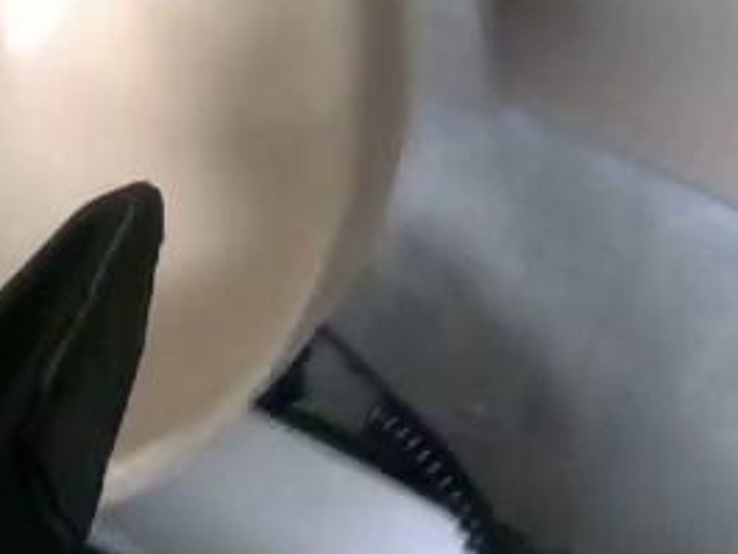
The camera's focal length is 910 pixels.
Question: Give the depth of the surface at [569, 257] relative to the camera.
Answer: 69.7 centimeters

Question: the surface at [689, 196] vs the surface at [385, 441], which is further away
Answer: The surface at [689, 196]

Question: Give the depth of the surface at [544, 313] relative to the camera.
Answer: 69.7 centimeters

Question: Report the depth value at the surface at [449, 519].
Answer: 47.3 centimeters

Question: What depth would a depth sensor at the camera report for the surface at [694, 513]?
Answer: 66.0 centimeters

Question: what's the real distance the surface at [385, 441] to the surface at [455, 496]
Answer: 5.1 centimeters

